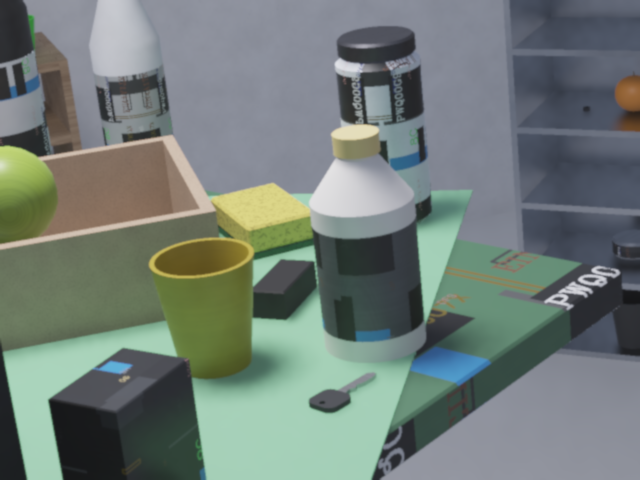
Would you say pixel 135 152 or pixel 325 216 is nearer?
pixel 325 216

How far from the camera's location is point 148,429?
0.81 meters

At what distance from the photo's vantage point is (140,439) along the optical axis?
806 mm

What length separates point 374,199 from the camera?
3.163 feet

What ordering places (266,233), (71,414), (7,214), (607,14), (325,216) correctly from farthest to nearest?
1. (607,14)
2. (266,233)
3. (7,214)
4. (325,216)
5. (71,414)

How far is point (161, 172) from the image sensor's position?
1259 millimetres

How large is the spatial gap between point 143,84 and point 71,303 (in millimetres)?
290

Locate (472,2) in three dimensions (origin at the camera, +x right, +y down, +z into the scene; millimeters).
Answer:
(365, -569, 3691)

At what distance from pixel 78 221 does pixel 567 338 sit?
424 mm

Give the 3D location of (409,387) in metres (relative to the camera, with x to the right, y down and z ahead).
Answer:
(0.056, 0.092, 0.963)

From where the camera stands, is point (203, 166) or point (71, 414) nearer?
point (71, 414)

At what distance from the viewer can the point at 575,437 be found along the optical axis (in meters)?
2.79

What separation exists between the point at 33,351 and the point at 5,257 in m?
0.07

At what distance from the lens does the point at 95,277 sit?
107.2 cm

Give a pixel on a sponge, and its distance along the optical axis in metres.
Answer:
(264, 220), 1.188 metres

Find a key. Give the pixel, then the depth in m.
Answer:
(339, 396), 0.949 m

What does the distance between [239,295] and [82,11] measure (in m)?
2.50

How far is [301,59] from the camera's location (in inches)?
141.23

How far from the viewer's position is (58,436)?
2.671 ft
